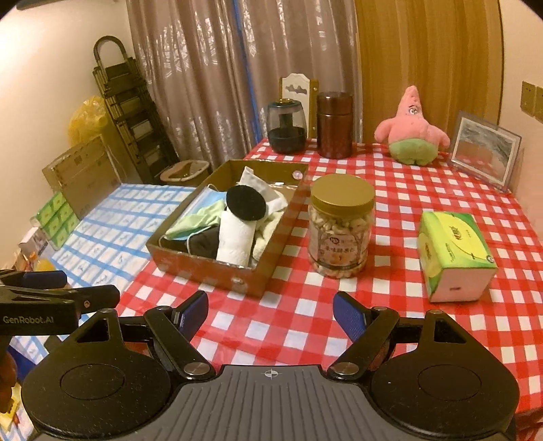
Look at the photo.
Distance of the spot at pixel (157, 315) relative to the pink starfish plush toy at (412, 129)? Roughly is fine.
About 72 centimetres
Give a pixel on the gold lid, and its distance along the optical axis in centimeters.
(342, 192), 33 centimetres
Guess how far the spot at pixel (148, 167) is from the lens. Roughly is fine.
About 204 centimetres
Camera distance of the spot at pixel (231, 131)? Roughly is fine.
About 189 centimetres
